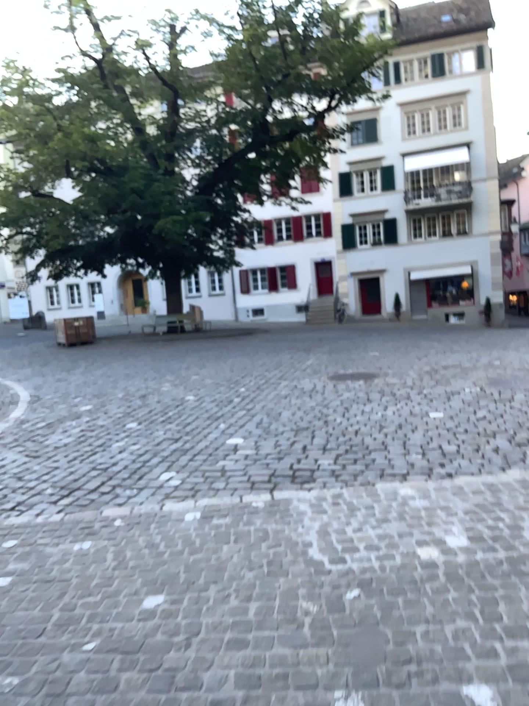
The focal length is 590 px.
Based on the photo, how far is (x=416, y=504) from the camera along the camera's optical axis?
365 cm

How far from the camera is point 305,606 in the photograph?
252cm

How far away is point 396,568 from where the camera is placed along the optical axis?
9.27 ft

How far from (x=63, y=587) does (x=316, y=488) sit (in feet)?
6.08

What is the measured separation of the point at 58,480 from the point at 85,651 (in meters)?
2.54

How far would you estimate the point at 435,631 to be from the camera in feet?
7.53

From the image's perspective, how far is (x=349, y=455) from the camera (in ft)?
15.2

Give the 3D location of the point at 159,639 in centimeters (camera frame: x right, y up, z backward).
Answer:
(-41, -117, -234)

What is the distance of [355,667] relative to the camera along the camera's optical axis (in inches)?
82.9

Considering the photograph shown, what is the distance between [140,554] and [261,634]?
3.45 ft

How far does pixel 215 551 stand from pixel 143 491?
51.3 inches

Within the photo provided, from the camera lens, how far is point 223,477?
4.47 meters

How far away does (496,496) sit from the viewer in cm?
365

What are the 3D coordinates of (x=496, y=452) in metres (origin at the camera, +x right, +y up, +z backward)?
(1.65, -0.76, -4.19)

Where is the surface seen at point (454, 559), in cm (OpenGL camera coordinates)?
(93, -104, -287)

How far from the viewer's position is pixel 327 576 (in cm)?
278
